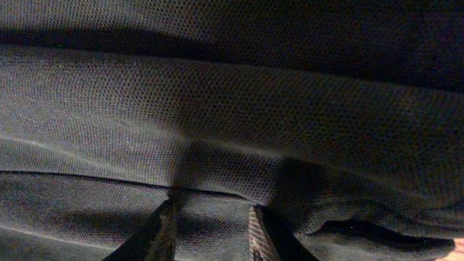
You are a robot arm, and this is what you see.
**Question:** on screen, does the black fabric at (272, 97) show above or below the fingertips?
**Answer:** above

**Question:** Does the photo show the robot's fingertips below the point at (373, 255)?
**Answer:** no

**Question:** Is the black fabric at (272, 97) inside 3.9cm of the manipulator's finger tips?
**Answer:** no

